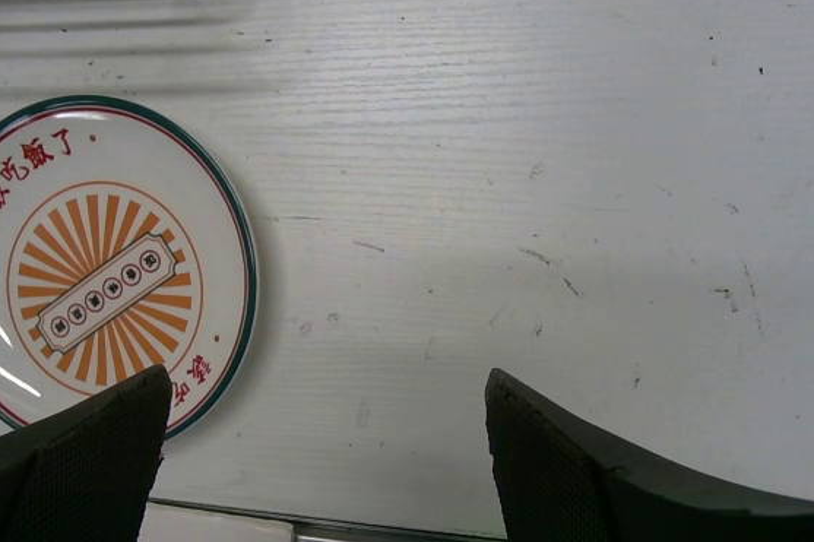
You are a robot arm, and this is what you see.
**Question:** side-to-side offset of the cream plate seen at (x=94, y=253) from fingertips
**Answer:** Left: 0.128 m.

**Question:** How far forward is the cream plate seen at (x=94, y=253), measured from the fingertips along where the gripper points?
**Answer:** 0.131 m.

